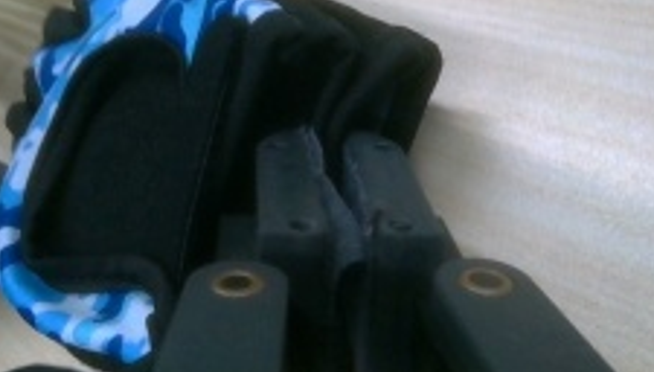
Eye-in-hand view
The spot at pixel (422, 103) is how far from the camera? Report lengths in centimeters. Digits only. 11.1
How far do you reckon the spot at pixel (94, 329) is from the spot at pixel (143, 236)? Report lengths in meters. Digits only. 0.016
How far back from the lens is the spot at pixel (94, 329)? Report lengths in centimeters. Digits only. 9.6
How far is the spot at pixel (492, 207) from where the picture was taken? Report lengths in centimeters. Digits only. 11.4
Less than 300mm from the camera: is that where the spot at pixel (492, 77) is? yes
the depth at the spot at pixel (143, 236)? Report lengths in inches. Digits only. 3.9
